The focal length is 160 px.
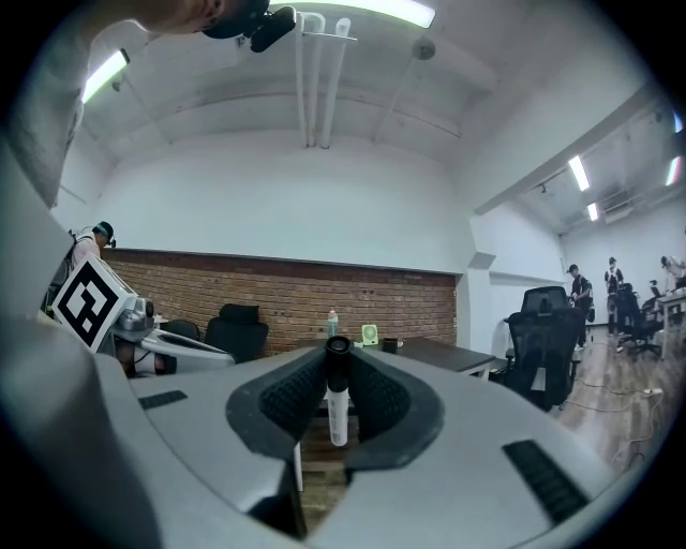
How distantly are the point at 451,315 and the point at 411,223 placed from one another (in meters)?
1.136

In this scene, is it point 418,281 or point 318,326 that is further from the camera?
point 418,281

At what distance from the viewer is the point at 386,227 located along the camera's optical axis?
151.5 cm

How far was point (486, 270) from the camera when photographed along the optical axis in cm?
154.7

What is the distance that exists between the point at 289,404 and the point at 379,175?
2.007 m

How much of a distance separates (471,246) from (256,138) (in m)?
2.775

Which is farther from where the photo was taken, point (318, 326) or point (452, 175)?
point (452, 175)

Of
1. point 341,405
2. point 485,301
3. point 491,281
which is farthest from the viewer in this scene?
point 491,281

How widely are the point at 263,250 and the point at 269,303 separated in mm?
471

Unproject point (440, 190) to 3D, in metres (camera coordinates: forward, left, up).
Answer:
(1.765, -1.273, 1.030)

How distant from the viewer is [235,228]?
1290 millimetres

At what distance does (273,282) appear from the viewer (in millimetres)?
1388

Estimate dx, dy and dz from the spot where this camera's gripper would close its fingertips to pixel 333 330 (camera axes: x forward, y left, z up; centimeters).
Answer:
(107.7, 4.5, -40.4)

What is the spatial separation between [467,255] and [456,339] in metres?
0.958

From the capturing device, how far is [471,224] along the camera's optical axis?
57.12 inches

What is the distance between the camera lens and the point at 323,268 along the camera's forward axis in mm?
1480

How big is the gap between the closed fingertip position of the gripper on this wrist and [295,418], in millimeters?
51

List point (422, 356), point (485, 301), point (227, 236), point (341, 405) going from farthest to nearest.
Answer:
point (485, 301) → point (227, 236) → point (422, 356) → point (341, 405)

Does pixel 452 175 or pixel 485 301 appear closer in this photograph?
pixel 485 301

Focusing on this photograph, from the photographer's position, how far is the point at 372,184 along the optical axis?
1.598 m

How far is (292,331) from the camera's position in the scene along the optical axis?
133.1 centimetres

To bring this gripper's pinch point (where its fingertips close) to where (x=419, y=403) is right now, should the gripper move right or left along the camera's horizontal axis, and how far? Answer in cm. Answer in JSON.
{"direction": "right", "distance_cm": 3.5}

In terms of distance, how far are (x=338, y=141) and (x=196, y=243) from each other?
1.927 metres

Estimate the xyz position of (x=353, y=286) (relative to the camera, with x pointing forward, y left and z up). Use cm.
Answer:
(149.1, -11.5, -15.1)

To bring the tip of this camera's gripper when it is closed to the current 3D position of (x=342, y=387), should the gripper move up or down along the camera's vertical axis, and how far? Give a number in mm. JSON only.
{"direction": "down", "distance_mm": 36}

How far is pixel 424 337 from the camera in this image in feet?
4.920

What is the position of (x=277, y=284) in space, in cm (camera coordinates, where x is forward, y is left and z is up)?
(138.9, 56.9, -12.6)
